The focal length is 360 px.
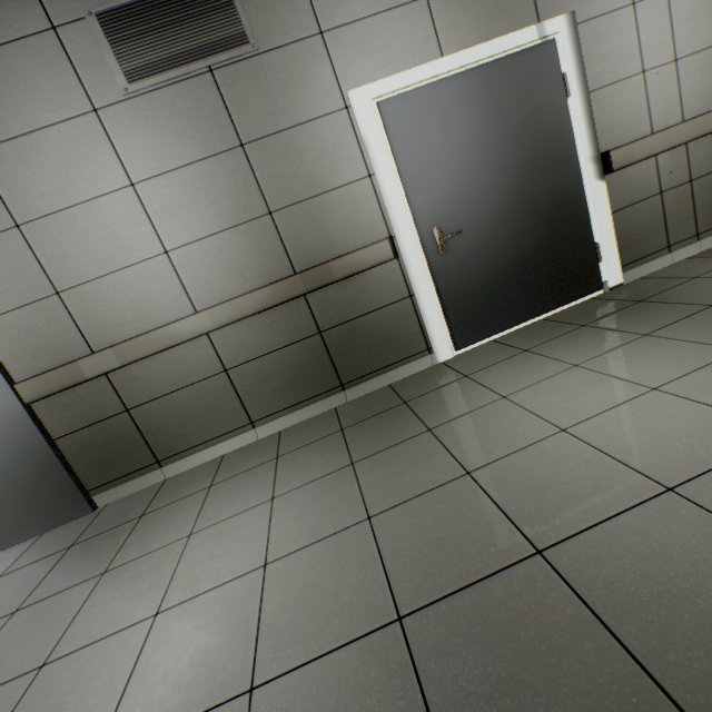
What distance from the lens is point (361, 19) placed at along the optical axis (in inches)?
99.3

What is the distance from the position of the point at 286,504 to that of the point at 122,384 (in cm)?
174

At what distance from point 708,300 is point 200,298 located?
3542 mm

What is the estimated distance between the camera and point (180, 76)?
241 cm

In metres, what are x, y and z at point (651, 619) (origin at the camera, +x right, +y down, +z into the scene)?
(0.74, 0.66, 0.90)

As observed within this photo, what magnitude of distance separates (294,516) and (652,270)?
3.74 m

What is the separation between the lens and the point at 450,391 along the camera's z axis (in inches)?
99.3

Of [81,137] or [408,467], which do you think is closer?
[408,467]

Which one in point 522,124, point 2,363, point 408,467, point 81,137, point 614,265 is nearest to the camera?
point 408,467

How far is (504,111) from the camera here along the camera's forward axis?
9.15 feet

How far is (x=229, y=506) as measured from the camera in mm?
2154

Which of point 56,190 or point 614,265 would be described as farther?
point 614,265

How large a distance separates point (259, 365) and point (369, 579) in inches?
76.4

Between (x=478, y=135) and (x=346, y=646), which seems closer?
(x=346, y=646)

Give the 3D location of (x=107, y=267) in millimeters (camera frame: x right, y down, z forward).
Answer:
(-1802, -641, 2580)

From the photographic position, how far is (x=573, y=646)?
0.90 metres

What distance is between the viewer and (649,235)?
3.22m

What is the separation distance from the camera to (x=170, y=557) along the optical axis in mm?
1888

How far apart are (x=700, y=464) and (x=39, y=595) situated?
10.6 ft

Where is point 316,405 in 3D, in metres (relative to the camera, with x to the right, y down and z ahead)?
(-0.34, 0.42, 3.02)

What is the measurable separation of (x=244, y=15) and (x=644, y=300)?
3531 millimetres

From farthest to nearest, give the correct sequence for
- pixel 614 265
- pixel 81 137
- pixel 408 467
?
pixel 614 265 → pixel 81 137 → pixel 408 467

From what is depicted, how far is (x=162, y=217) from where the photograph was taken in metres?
2.57
